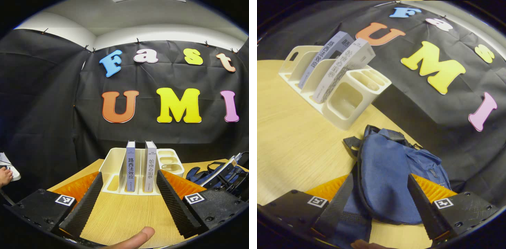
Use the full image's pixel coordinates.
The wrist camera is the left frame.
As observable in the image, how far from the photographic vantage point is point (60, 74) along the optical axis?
0.721 metres

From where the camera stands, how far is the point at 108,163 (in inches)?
18.53

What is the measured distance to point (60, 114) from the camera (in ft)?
2.508

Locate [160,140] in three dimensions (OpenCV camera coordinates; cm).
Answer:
(24.1, 12.1, 70.4)

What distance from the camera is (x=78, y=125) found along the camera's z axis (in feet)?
2.834

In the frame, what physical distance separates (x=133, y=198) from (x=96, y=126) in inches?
25.13

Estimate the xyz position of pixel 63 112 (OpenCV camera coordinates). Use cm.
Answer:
(-49.3, -11.3, 78.2)

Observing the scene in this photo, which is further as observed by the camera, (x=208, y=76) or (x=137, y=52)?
(x=137, y=52)

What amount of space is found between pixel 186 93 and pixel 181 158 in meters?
0.527

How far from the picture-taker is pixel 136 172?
528 mm

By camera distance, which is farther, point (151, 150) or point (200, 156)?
point (200, 156)

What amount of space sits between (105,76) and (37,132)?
754 millimetres

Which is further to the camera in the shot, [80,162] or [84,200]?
[80,162]

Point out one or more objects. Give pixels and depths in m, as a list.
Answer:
- cream bookshelf (110, 166): 0.507 m

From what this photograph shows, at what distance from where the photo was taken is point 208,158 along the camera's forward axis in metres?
0.613

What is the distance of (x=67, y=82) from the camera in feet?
2.588

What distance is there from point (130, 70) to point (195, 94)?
1.805 feet

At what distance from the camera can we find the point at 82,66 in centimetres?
90.0
